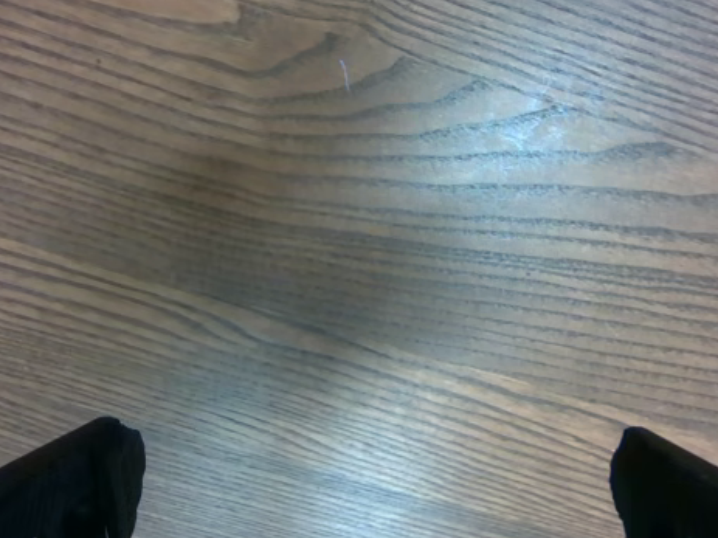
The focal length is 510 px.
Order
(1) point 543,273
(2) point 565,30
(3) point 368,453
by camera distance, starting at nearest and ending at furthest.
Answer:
(2) point 565,30, (1) point 543,273, (3) point 368,453

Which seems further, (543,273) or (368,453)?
(368,453)

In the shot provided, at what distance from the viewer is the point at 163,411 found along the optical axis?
0.240m

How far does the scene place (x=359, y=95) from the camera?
20.5 cm

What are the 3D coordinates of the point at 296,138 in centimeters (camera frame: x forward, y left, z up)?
(21.0, 2.6, 5.4)

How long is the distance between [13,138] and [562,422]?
0.900 ft

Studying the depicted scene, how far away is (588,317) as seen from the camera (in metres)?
0.224

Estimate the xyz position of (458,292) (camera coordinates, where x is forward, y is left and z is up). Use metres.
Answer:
(0.223, -0.044, -0.010)

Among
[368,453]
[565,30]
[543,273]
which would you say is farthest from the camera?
[368,453]

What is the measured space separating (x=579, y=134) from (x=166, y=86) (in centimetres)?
17.0

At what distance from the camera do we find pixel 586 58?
199 mm

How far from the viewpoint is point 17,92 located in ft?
0.685

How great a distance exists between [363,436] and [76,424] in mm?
138

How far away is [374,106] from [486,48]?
50mm

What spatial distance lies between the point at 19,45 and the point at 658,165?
26.7 cm

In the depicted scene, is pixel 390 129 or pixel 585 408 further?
pixel 585 408

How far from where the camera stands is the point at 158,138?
0.211m

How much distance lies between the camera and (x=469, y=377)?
23.2cm

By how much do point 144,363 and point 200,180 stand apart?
0.294ft

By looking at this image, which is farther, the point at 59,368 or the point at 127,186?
the point at 59,368

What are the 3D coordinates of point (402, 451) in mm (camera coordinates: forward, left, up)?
(242, -21, -88)

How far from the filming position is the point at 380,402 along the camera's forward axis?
0.774 ft

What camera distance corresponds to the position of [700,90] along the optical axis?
0.200 meters
